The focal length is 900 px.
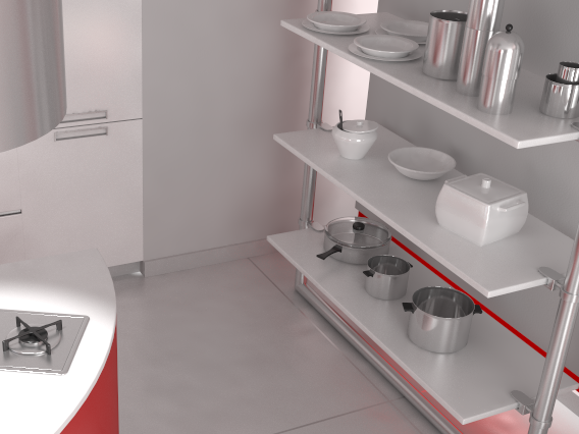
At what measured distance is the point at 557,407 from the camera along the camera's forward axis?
391cm

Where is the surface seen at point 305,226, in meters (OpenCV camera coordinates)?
(0.08, 0.05, 4.43)

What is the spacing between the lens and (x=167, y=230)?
15.1 ft

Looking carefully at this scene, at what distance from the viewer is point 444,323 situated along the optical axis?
341cm

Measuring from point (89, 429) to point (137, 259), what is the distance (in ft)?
7.30

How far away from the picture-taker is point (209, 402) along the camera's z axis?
375 centimetres

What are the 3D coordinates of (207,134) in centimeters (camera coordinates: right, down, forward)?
(-41, -41, 449)

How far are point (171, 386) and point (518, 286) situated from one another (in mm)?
1600

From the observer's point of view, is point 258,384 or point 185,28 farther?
point 185,28

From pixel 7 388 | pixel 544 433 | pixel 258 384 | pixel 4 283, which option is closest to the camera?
pixel 7 388

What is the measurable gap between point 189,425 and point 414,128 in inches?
64.4

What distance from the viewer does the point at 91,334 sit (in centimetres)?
259

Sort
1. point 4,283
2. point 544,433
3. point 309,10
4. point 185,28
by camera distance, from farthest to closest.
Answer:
point 309,10
point 185,28
point 544,433
point 4,283

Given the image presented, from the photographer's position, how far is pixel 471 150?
3767 millimetres

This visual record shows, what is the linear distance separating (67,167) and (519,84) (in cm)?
211

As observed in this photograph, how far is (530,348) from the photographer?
354cm

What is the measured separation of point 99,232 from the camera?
14.5 ft

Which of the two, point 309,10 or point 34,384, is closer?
point 34,384

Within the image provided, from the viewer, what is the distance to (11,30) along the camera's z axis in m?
1.72

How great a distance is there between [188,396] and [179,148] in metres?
1.29

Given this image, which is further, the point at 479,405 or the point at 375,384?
the point at 375,384

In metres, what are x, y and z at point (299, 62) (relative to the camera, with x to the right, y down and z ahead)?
(0.05, -0.78, 4.58)

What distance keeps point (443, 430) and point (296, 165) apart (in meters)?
1.75
